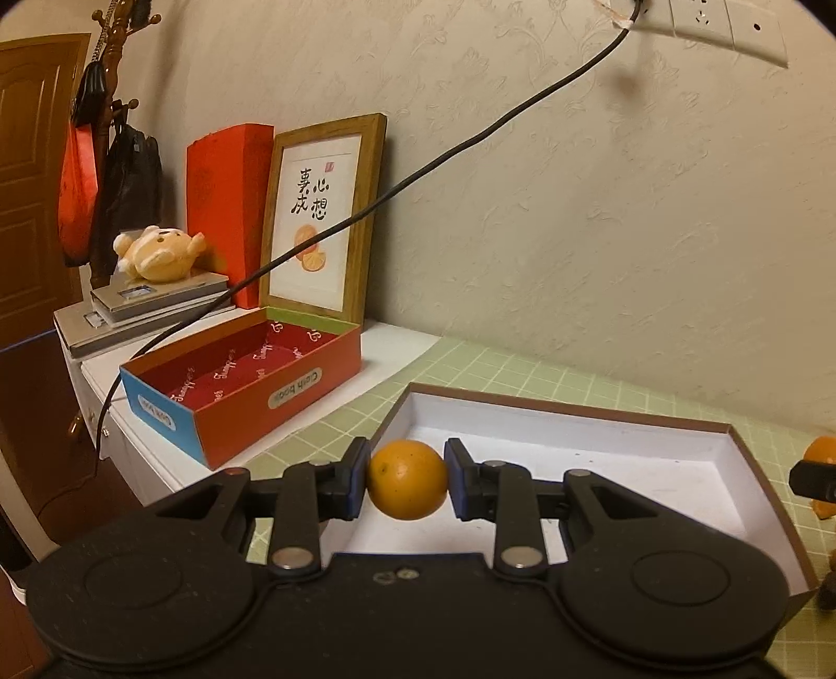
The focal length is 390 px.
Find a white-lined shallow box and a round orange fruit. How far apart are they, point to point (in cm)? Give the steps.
White-lined shallow box: at (680, 473), depth: about 29.0 cm
Round orange fruit: at (406, 479), depth: about 12.9 cm
Gap across the image: about 26.2 cm
Depth gap = 29.0 - 12.9 = 16.1 cm
Total distance = sqrt(gap across the image^2 + depth gap^2) = sqrt(26.2^2 + 16.1^2) = 30.8 cm
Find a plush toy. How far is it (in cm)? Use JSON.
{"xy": [157, 254], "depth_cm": 61.0}
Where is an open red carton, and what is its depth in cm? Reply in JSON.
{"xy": [251, 389], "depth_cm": 31.6}
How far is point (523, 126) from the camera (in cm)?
44.5
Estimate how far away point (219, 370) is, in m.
0.46
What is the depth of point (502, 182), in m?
0.49
